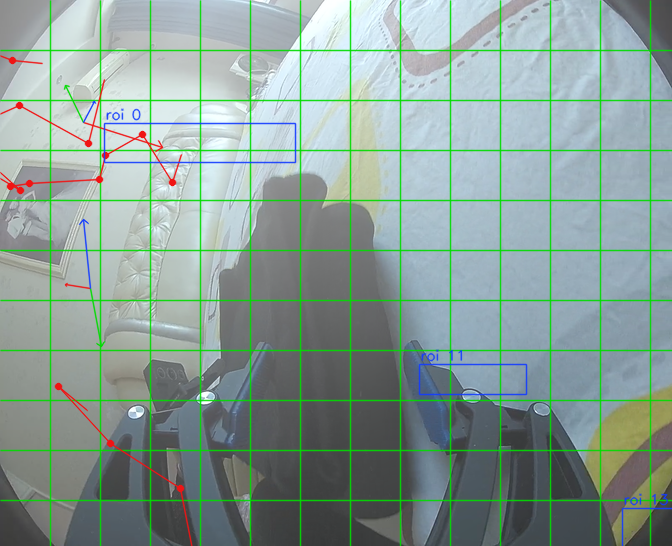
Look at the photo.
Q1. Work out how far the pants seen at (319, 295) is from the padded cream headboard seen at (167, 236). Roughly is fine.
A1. ~129 centimetres.

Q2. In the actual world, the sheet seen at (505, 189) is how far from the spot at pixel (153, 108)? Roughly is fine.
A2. ~245 centimetres.

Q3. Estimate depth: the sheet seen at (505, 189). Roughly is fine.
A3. ~8 centimetres.

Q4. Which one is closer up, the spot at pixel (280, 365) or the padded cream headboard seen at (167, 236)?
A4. The spot at pixel (280, 365).

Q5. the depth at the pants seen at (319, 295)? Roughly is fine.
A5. ~12 centimetres.

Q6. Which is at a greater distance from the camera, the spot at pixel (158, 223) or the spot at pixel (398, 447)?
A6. The spot at pixel (158, 223).

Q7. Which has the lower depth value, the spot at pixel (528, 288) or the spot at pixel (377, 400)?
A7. The spot at pixel (528, 288).

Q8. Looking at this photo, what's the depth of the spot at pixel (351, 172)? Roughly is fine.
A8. ~18 centimetres.

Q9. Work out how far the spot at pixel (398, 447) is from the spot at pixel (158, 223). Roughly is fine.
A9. ~141 centimetres.

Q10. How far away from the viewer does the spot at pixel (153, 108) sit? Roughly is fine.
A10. ~134 centimetres.

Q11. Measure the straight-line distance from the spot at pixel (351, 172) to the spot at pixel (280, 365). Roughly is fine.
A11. ~15 centimetres.

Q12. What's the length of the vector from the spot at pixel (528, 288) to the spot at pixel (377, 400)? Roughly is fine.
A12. ~8 centimetres.

